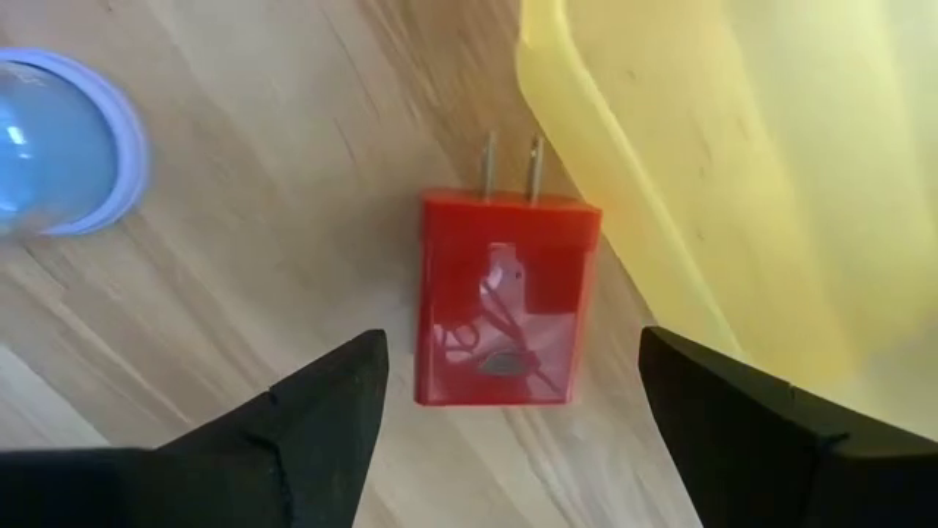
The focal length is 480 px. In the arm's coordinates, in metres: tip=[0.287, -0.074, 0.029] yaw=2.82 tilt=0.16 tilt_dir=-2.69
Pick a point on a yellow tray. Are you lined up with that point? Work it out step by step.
Yellow tray: pixel (737, 112)
Where the gripper would land: (511, 321)
Gap right in the image: about 0.077 m
Gap up in the image: about 0.055 m
Image right, in the arm's axes = (cos(yaw), sin(yaw)) = (cos(2.82), sin(2.82)) = (-0.949, 0.316)
Image up, in the arm's axes = (-sin(yaw), cos(yaw)) = (-0.316, -0.949)
Move = gap right * image right + gap up * image up = 0.077 * (-0.949, 0.316) + 0.055 * (-0.316, -0.949) = (-0.090, -0.028) m
Target = tip + move = (0.287, -0.074) + (-0.090, -0.028) = (0.197, -0.102) m
Distance to move = sqrt((-0.090)^2 + (-0.028)^2) = 0.094 m
Lined up (within 0.02 m)? 0.094 >= 0.02, so no
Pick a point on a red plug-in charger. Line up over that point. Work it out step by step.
Red plug-in charger: pixel (509, 241)
Where the gripper would land: (511, 321)
Gap right in the image: about -0.002 m
Gap up in the image: about 0.022 m
Image right, in the arm's axes = (cos(yaw), sin(yaw)) = (cos(2.82), sin(2.82)) = (-0.949, 0.316)
Image up, in the arm's axes = (-sin(yaw), cos(yaw)) = (-0.316, -0.949)
Move = gap right * image right + gap up * image up = -0.002 * (-0.949, 0.316) + 0.022 * (-0.316, -0.949) = (-0.005, -0.022) m
Target = tip + move = (0.287, -0.074) + (-0.005, -0.022) = (0.282, -0.096) m
Distance to move = sqrt((-0.005)^2 + (-0.022)^2) = 0.023 m
Lined up before moving (within 0.02 m)? 0.023 >= 0.02, so no
